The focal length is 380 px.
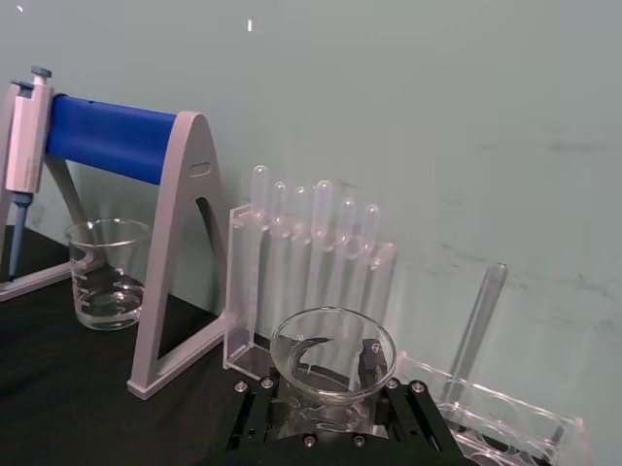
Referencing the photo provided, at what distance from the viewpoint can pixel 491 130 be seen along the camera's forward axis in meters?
0.307

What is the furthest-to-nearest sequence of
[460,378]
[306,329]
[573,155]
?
[460,378]
[573,155]
[306,329]

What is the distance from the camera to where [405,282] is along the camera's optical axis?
0.380 m

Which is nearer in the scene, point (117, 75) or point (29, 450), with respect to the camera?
point (29, 450)

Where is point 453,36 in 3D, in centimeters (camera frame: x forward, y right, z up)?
(30.2, 11.5, 15.7)

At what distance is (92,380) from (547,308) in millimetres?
439

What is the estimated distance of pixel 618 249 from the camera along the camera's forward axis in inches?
11.28

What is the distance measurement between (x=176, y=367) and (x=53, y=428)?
4.50 inches

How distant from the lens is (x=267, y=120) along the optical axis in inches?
16.15

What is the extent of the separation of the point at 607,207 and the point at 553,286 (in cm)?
7.4

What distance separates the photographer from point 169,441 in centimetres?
33.6

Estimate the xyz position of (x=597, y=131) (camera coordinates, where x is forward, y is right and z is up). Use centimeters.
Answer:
(27.4, 20.9, 7.4)

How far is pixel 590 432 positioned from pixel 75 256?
542mm

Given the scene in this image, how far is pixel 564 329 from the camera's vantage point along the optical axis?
320mm

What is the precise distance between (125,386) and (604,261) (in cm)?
44.6

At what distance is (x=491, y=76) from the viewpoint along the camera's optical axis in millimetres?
297

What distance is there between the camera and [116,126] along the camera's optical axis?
38.5 centimetres

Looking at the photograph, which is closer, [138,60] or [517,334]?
[517,334]

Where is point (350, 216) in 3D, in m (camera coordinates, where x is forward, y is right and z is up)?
(0.337, 0.037, 0.014)

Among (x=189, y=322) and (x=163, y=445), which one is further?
(x=189, y=322)

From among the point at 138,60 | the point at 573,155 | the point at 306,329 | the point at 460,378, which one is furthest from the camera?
the point at 138,60

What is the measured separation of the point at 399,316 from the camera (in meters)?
0.393

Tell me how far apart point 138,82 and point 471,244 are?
444 mm
